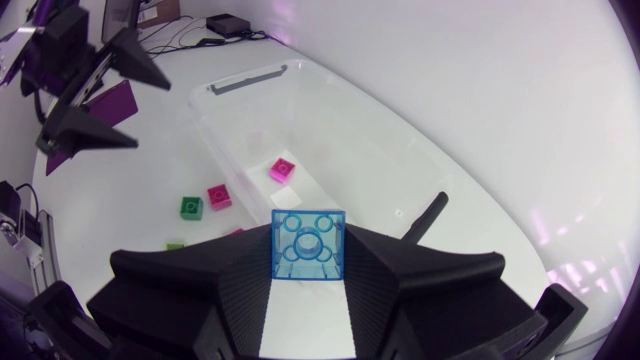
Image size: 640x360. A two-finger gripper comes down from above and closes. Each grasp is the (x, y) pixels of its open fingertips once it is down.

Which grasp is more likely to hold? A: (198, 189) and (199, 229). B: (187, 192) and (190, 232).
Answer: B

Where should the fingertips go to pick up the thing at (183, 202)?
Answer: [[187, 191], [196, 234]]

